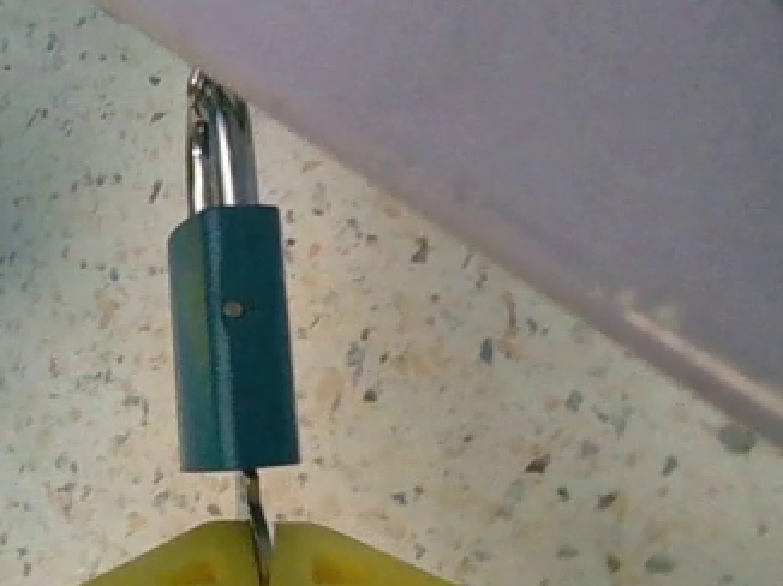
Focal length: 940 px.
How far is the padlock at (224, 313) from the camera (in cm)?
9.0
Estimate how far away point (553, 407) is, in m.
0.113
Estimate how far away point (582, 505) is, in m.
0.108
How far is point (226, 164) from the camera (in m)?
0.092
